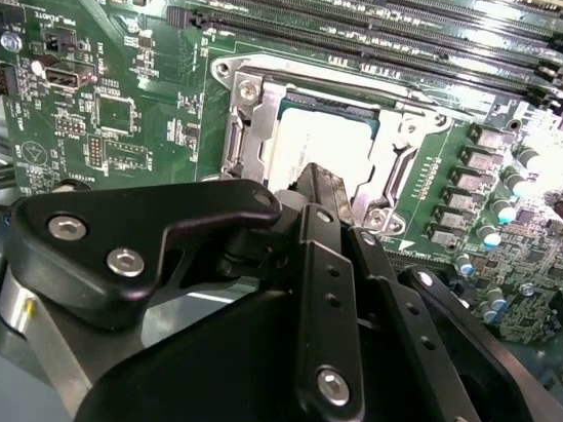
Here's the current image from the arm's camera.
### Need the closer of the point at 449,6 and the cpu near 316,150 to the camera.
the point at 449,6

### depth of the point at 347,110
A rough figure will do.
17cm

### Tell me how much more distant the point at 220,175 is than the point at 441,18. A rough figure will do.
4cm

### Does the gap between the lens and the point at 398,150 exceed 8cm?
yes

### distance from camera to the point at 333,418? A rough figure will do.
6cm

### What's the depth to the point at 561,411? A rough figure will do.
9cm

